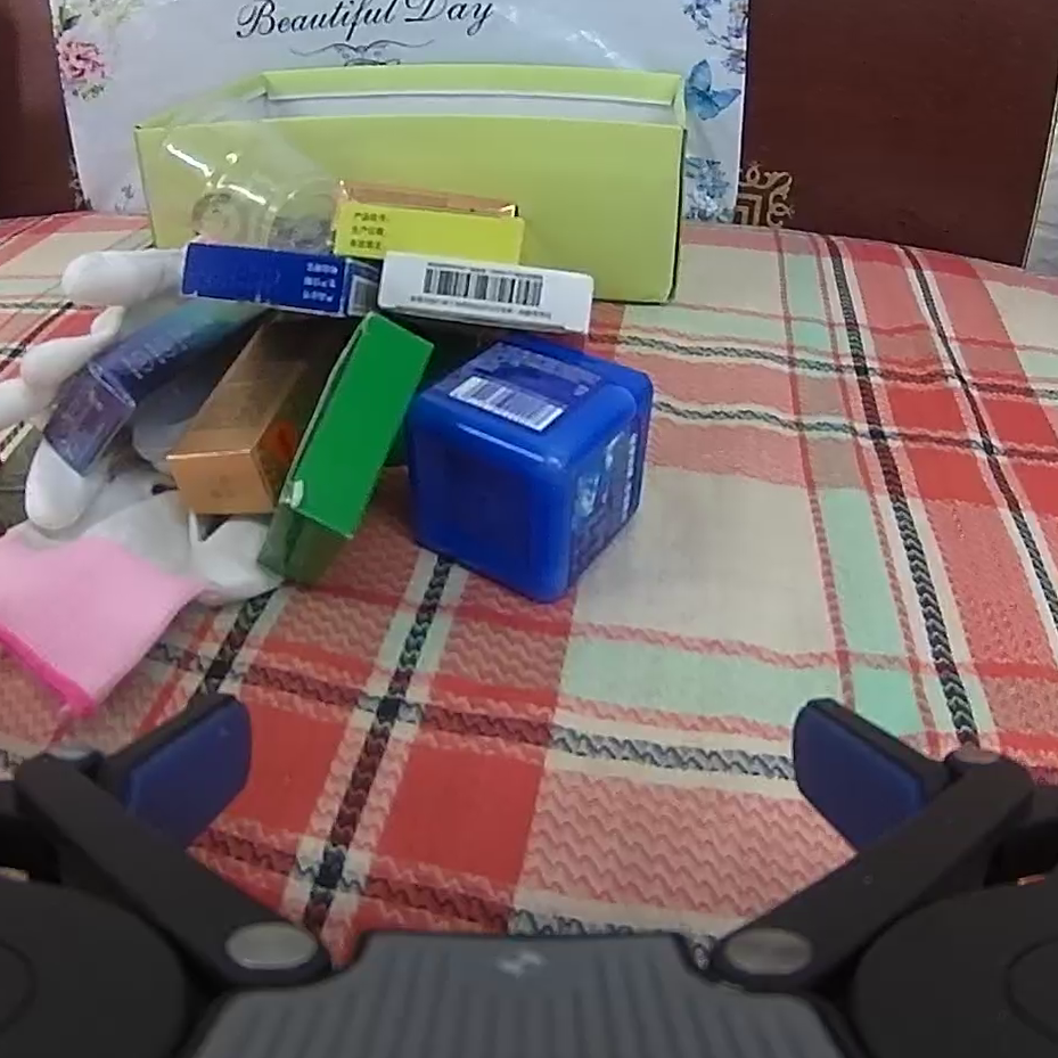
1. Width across the green box located at (374, 384), please. A rough figure will do. Spell it out.
Two centimetres
2. Estimate the real-world distance between the brown box located at (234, 456) and the green box located at (374, 384). A rough figure will do. Spell it out.
Five centimetres
3. Work out how far the green box located at (374, 384) is from the camera's viewpoint. A rough figure will do. Spell it out.
Twenty-one centimetres
4. In this picture, how far from the camera is the blue cube box located at (525, 445)? A rough figure will do. Spell it out.
Twenty-two centimetres
